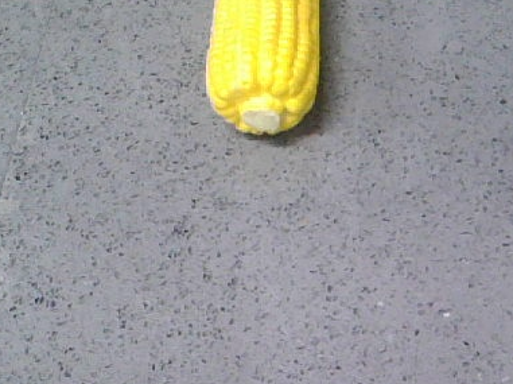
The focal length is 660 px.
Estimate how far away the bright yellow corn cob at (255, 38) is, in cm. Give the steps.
True size ~ 4.9 cm
Opposite edges: (210, 38), (318, 38)
Apparent size = 318 - 210 = 108 px
Depth = focal length * true size / apparent size = 660 * 4.9 / 108 = 29.9 cm
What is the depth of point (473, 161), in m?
0.316
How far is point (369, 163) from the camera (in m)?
0.316
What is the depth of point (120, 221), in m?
0.300
